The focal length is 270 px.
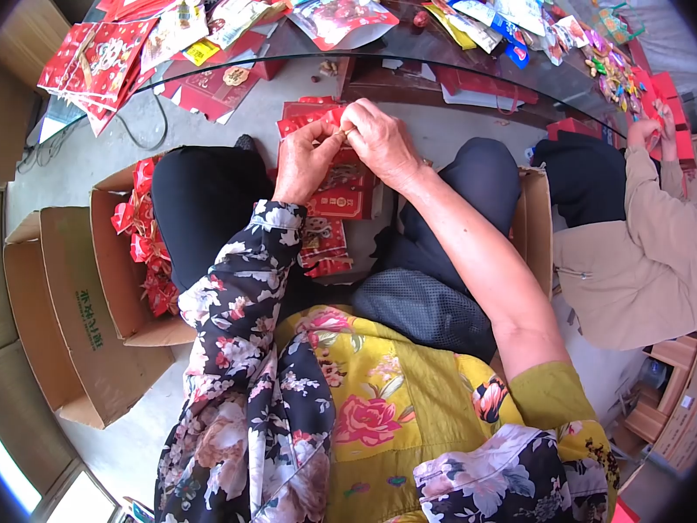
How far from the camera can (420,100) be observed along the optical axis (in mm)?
668

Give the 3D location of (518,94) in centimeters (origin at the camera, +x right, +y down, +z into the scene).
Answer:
(49.3, -47.2, 54.0)

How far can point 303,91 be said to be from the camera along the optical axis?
0.702 metres

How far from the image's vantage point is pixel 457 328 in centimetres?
32.3

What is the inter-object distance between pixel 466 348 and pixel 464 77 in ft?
2.083

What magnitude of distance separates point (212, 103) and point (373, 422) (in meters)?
0.913

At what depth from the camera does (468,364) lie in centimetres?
27.5

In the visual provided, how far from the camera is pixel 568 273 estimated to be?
0.526m

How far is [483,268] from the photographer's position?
283 mm

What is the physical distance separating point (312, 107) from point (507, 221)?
0.467 meters

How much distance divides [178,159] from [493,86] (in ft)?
2.450

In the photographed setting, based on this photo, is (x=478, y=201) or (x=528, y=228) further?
(x=528, y=228)

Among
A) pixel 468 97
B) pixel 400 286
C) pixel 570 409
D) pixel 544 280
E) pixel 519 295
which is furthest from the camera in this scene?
pixel 468 97

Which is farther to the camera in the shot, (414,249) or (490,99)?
(490,99)

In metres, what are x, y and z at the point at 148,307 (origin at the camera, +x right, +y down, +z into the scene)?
(-0.541, 0.129, 0.570)

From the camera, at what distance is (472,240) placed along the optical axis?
288 mm

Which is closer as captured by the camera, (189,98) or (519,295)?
(519,295)

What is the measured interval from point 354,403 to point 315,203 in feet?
1.419

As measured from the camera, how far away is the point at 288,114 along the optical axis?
0.515 m

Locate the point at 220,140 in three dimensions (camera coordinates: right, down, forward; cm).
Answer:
(-38.9, -36.5, 69.0)

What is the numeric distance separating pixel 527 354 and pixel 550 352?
2.7cm

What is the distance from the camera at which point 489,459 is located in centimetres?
12.9

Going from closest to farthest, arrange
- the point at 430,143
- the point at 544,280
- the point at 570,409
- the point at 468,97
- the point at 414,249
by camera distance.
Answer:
1. the point at 570,409
2. the point at 414,249
3. the point at 544,280
4. the point at 468,97
5. the point at 430,143
